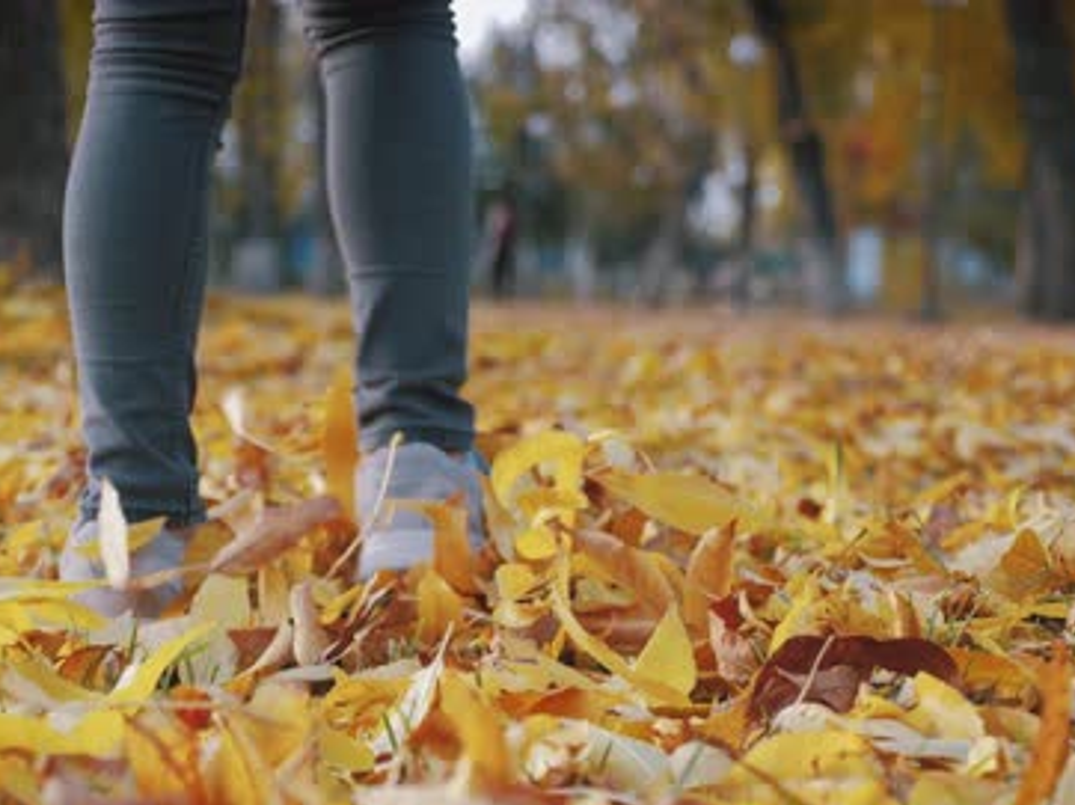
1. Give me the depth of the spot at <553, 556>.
1.28 meters.
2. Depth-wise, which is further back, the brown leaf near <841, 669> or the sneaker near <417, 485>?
The sneaker.
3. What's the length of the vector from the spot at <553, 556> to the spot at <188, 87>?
0.37 meters.
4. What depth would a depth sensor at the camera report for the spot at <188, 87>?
1.33 meters.
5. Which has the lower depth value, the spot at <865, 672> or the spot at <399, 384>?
The spot at <865, 672>.
